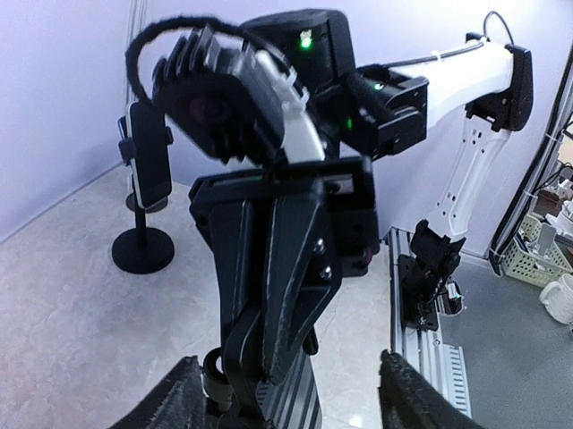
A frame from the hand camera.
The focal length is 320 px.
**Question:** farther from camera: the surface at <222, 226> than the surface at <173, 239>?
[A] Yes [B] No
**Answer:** B

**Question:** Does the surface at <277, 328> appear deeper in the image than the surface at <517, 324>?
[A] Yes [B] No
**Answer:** B

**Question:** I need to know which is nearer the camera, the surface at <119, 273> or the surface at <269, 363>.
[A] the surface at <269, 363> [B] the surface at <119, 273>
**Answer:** A

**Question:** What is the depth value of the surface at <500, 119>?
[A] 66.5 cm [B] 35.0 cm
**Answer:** B

